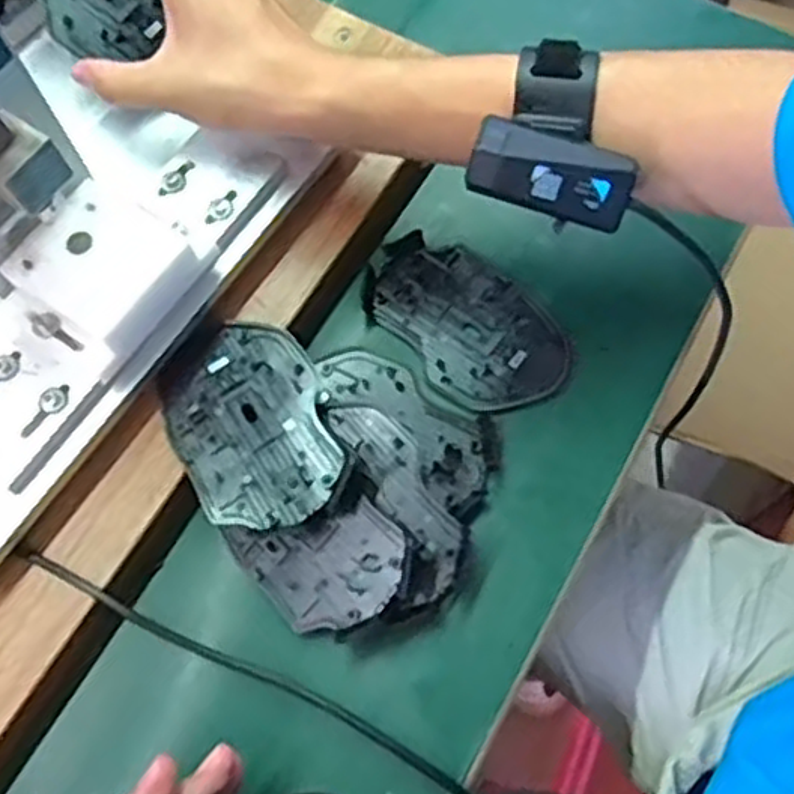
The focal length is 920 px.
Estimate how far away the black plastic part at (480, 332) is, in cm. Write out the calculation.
Edge pixels: (383, 245), (541, 403)
Real size ≈ 12.2 cm
Apparent size = sqrt((541 - 383)^2 + (403 - 245)^2) = 223 px
Depth = focal length * real size / apparent size = 920 * 12.2 / 223 = 50.3 cm
